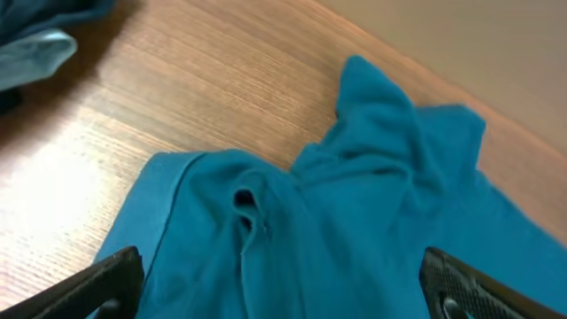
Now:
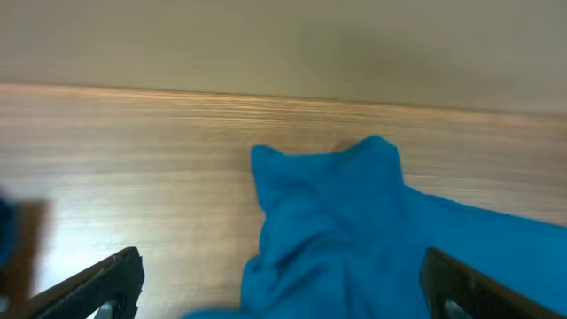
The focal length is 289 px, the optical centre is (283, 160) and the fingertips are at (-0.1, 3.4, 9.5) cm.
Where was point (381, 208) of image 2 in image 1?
[447, 171]
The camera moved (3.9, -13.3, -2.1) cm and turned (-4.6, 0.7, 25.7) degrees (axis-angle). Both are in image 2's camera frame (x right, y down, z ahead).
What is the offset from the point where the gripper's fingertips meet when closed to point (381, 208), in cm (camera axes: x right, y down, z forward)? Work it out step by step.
In image 1: (447, 171)
Lens distortion: small
With the camera's turn undone = (447, 171) rotated by (4.6, -0.7, -25.7) degrees = (428, 77)
Disparity in y = 77 - 208 = -131 px
Pixels from centre = 77 - 160 = -83 px
Depth = (focal length * move down - pixels from centre * move ahead) / disparity = (289 * (-13.3) - (-83) * (-2.1)) / (-131) = (-3843.7 - 174.3) / (-131) = -4018 / (-131) = 30.7 cm
Right of the camera = (x - centre x) * depth / focal length = (381 - 283) * 30.7 / 289 = 10.4 cm
Down from the camera = (y - centre y) * depth / focal length = (208 - 160) * 30.7 / 289 = 5.1 cm
From the fingertips = (right, down, depth) - fingertips = (10.4, 5.1, 30.7) - (-0.1, 3.4, 9.5) = (10.5, 1.7, 21.2) cm
Is that point where the fingertips would close? no
